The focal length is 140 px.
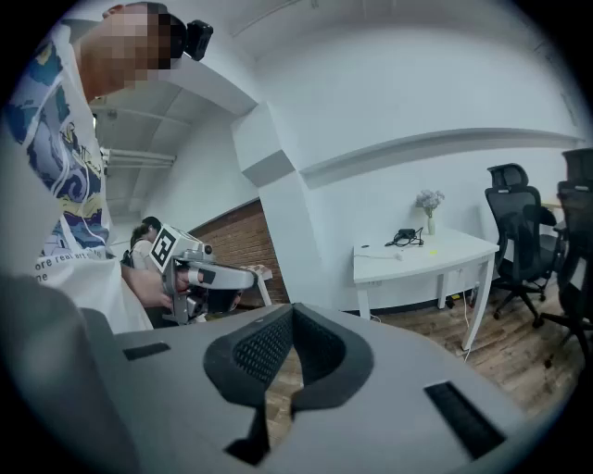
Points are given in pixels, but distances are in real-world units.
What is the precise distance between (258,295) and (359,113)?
2.222 metres

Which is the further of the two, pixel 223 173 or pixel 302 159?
pixel 223 173

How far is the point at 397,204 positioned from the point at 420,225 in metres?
0.271

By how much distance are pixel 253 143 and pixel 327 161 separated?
0.615 metres

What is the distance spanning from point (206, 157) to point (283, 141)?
4.150ft

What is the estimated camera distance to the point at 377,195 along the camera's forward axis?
103.9 centimetres

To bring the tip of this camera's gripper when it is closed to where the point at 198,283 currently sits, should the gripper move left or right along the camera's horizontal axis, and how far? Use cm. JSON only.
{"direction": "left", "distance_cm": 14.2}

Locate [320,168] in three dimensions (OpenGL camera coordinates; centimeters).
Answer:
(19.7, 57.3, -113.3)

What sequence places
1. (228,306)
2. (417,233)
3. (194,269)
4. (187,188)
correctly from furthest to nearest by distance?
(187,188) > (417,233) > (228,306) > (194,269)

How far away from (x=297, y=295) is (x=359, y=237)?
0.788 m

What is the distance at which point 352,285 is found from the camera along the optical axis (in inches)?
49.34

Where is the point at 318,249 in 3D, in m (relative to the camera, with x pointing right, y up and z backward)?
(0.169, -0.122, -1.116)

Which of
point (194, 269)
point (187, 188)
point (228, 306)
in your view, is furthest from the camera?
point (187, 188)

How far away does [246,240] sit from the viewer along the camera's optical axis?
65.09 inches

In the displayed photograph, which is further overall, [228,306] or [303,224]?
[303,224]

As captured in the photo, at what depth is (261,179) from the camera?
3.773ft

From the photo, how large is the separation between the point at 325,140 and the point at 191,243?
1.127m

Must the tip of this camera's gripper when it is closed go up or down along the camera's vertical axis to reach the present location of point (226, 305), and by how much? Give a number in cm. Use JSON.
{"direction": "down", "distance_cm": 7.0}

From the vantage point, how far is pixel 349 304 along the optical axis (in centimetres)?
129.2

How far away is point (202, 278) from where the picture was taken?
0.591ft

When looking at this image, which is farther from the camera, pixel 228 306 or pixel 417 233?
pixel 417 233

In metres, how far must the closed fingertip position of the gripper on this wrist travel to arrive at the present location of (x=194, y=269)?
0.169

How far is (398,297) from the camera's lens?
3.620ft

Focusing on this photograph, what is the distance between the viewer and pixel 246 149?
3.339 feet

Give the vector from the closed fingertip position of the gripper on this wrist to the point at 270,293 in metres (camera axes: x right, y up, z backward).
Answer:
(-0.333, -0.680, -1.550)

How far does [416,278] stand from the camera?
3.318 feet

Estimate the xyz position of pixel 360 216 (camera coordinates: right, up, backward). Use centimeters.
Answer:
(53.8, 15.5, -112.2)
